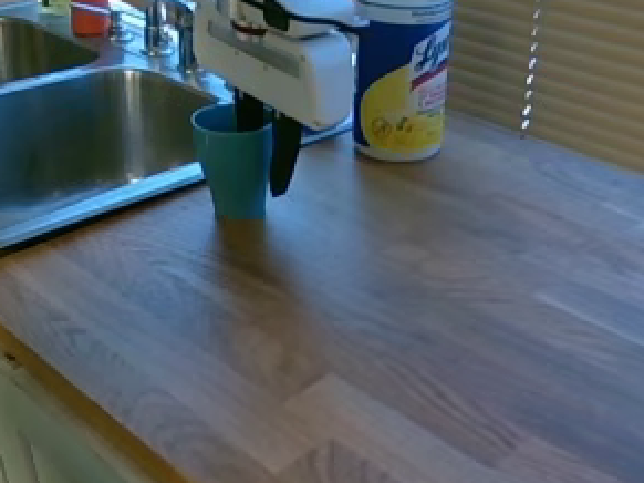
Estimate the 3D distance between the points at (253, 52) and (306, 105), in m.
0.084
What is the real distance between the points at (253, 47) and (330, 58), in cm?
9.8
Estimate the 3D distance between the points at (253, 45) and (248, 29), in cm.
2.8
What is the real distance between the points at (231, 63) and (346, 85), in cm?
13.8
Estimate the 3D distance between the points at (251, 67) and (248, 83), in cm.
1.6
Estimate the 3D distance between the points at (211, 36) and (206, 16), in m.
0.018
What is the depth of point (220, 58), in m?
0.814
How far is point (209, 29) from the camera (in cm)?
81.3
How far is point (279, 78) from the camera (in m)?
0.749
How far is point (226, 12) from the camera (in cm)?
73.2
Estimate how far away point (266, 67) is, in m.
0.759
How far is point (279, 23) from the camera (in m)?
0.697
